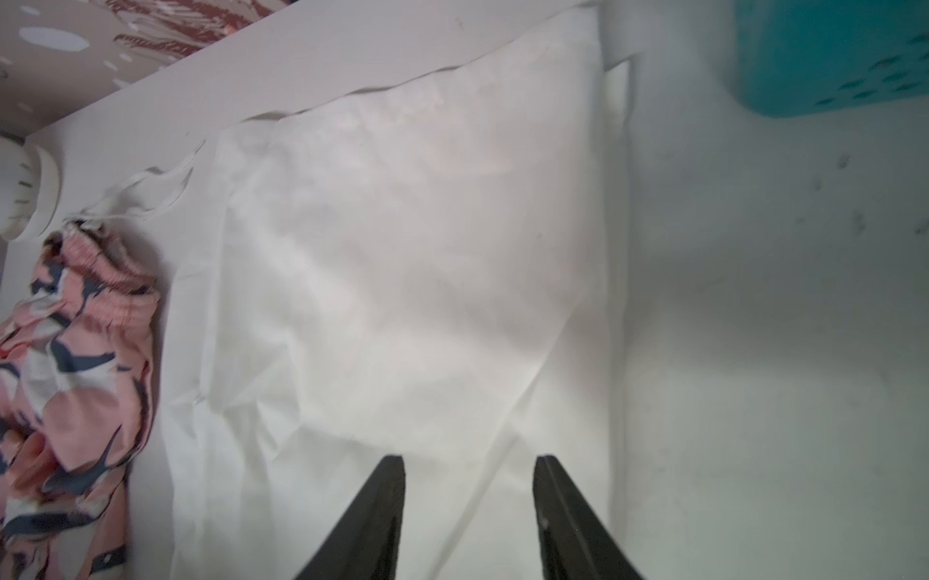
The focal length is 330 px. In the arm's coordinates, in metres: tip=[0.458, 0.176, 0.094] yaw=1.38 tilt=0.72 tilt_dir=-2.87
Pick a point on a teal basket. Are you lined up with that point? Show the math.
Teal basket: at (827, 55)
Going straight down, the gripper lands at: (522, 418)
Error right in the image ≈ 0.115 m
Error up in the image ≈ 0.127 m
Image right, in the arm's axes = (cos(yaw), sin(yaw)) = (cos(1.38), sin(1.38)) = (0.190, 0.982)
Image up, in the arm's axes = (-sin(yaw), cos(yaw)) = (-0.982, 0.190)
Move = error right * image right + error up * image up = 0.115 * (0.190, 0.982) + 0.127 * (-0.982, 0.190) = (-0.103, 0.137) m
Target = tip + move = (0.458, 0.176) + (-0.103, 0.137) = (0.355, 0.313) m
Distance to move = sqrt((-0.103)^2 + 0.137^2) = 0.171 m
Lined up (within 0.02 m)? 0.171 >= 0.02, so no
